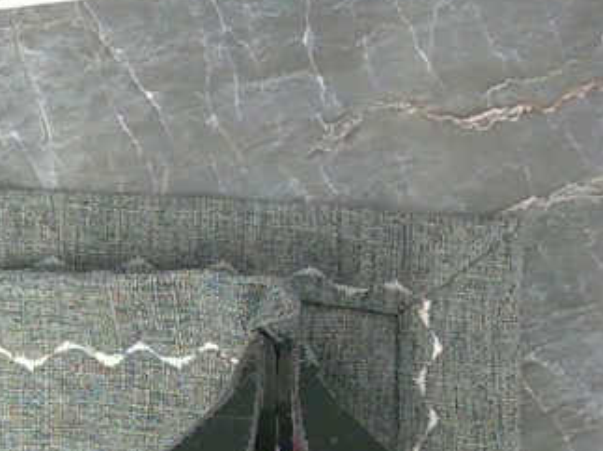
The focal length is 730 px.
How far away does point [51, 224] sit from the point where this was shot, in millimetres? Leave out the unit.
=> 187
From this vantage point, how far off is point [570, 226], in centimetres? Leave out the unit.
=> 18.1
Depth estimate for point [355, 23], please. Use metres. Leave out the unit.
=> 0.190
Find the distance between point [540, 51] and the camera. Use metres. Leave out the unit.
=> 0.187
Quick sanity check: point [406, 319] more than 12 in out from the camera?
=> Nope
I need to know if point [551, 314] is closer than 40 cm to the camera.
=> Yep
